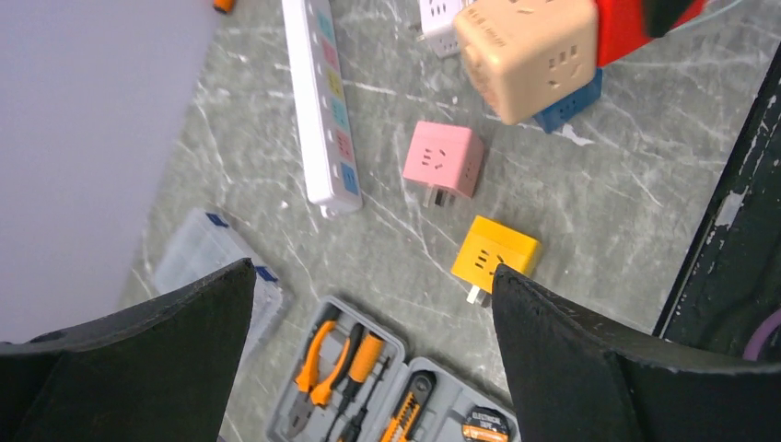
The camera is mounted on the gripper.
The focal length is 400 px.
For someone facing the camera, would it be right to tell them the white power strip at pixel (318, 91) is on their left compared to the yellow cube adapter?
no
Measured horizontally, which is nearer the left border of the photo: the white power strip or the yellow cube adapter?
the white power strip
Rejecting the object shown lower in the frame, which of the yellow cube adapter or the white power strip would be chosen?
the white power strip
